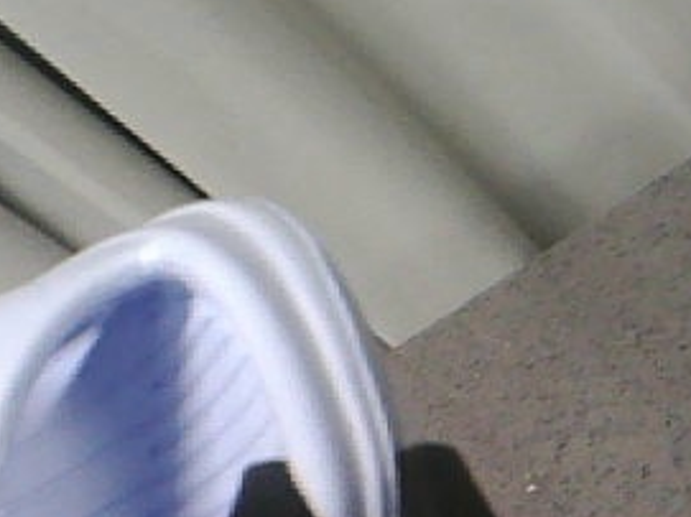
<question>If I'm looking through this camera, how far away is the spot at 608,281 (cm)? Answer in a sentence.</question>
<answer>Along the camera's viewing axis, the spot at 608,281 is 55.2 centimeters out.</answer>
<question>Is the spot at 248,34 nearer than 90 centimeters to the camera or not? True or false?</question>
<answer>true</answer>
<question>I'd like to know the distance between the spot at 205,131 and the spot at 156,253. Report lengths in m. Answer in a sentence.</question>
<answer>In the real scene, the spot at 205,131 and the spot at 156,253 are separated by 0.444 meters, point to point.</answer>
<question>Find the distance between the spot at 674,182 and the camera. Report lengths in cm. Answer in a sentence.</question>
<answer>In camera coordinates, the spot at 674,182 has a depth of 56.5 centimeters.</answer>
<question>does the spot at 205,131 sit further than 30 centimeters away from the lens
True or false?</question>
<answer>true</answer>
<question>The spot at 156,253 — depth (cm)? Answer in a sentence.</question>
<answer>The distance between the lens and the spot at 156,253 is 13.7 centimeters.</answer>
